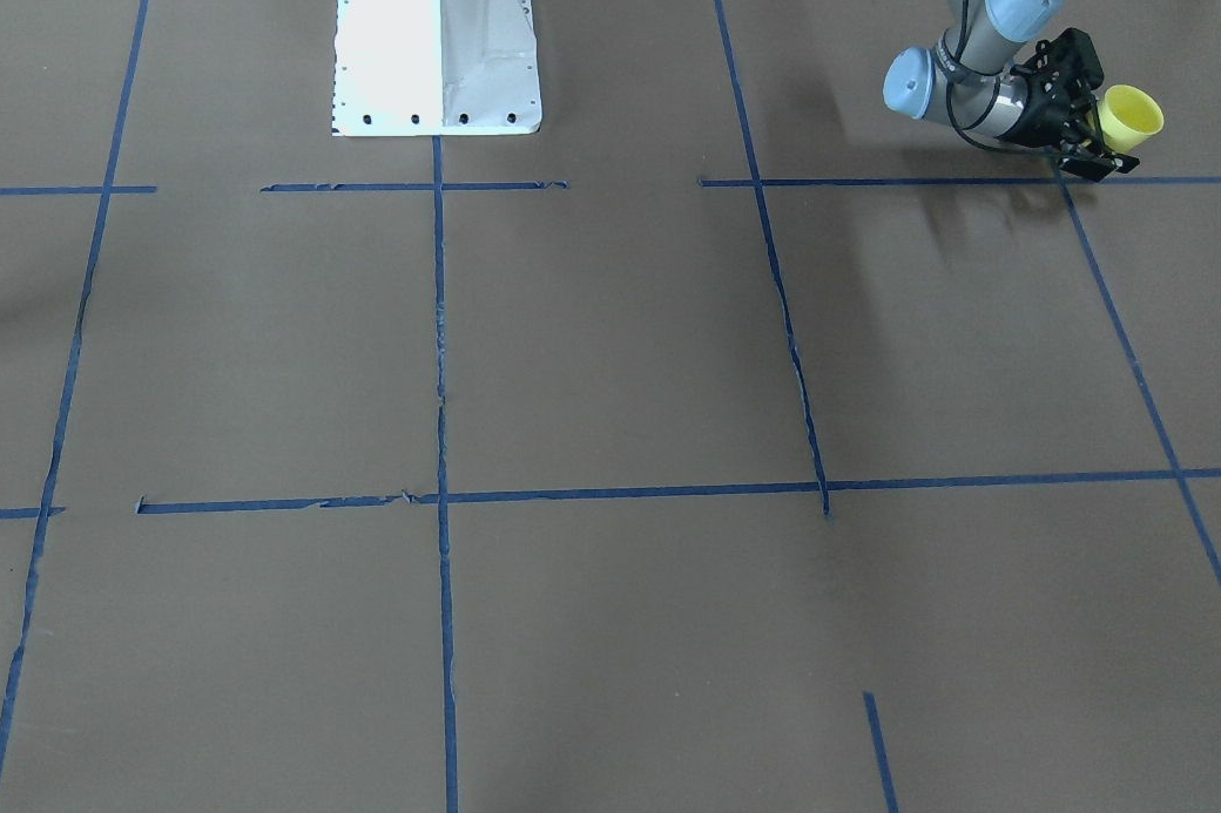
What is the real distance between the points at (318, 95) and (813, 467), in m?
0.76
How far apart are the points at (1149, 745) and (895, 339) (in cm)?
45.9
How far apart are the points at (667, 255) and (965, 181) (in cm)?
41.1
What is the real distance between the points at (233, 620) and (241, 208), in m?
0.48
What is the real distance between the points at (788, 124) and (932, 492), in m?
0.51
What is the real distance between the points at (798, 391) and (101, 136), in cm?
89.0
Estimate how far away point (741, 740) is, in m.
0.75
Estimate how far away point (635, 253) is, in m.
0.97
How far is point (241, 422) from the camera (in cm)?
85.9
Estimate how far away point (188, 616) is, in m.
0.78
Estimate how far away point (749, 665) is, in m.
0.78
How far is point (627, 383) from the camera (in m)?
0.90
